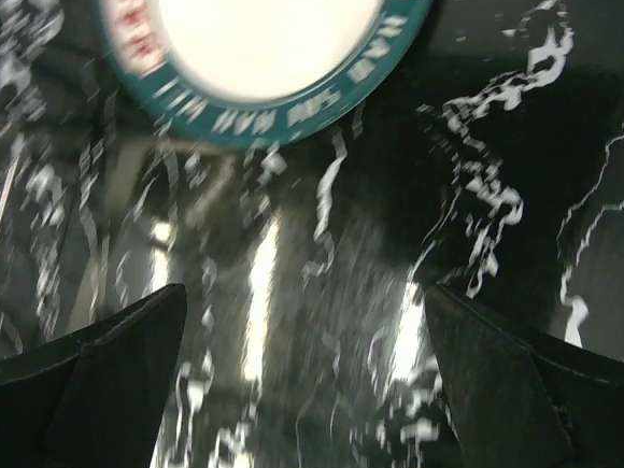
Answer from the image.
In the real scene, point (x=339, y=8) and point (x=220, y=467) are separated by 31.3 cm, point to point.
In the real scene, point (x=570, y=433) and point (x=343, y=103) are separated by 18.1 cm, point to point.
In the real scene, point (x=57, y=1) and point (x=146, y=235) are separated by 17.4 cm, point to point.
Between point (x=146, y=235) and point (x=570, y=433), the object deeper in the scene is point (x=146, y=235).
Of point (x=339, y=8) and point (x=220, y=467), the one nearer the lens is point (x=339, y=8).
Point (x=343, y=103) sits 21.7 cm from the camera.
